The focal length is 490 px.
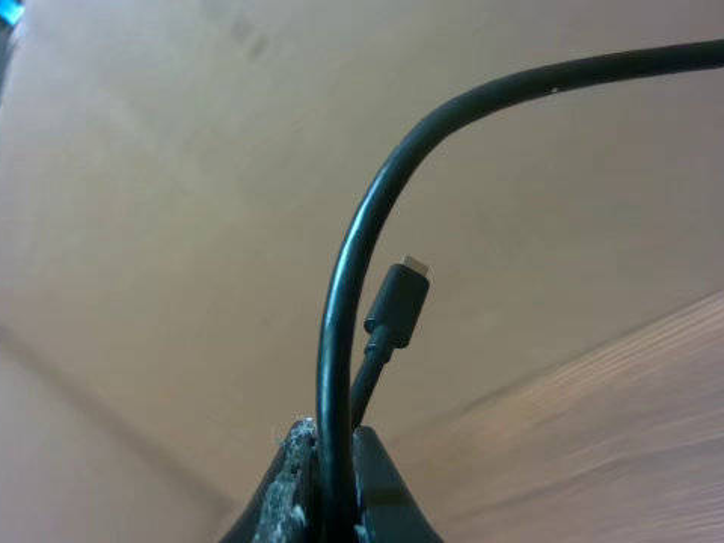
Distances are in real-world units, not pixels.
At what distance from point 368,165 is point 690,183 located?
0.312 m

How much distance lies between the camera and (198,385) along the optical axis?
2.820 ft

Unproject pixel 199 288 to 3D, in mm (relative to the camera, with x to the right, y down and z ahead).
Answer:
(-244, 26, 727)

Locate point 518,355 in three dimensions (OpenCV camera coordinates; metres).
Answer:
(0.198, 0.106, 0.628)

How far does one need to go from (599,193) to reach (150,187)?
0.546 metres

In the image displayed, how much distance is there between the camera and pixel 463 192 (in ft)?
1.735

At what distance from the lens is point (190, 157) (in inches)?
23.82

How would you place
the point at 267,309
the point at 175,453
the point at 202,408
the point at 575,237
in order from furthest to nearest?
the point at 175,453
the point at 202,408
the point at 267,309
the point at 575,237

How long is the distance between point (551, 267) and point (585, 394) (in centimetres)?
15.0

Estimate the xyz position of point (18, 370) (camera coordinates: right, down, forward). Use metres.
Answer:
(-0.765, 0.220, 1.059)

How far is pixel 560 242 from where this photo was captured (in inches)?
20.84

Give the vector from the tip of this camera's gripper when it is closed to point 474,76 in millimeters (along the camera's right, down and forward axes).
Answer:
(109, -219, 368)

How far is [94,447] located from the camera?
1.071m

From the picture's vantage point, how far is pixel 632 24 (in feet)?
1.342

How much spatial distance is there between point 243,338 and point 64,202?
0.337 m

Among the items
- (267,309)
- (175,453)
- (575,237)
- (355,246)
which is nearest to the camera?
(355,246)

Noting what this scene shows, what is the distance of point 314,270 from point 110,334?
0.453 meters

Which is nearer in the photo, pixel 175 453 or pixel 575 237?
pixel 575 237

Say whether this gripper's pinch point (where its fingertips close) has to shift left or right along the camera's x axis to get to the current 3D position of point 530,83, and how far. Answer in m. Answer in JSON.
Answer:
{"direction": "right", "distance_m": 0.040}

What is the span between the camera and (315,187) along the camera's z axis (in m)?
0.576

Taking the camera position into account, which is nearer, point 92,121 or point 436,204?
point 436,204

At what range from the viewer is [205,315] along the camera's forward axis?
0.756 m

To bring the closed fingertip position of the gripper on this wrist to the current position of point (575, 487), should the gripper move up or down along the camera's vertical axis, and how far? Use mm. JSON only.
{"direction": "down", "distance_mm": 181}

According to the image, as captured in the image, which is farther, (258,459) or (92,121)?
(258,459)

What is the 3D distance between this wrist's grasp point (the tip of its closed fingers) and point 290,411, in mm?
764

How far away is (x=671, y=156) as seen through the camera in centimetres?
45.5

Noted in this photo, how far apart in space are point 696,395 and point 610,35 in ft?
1.094
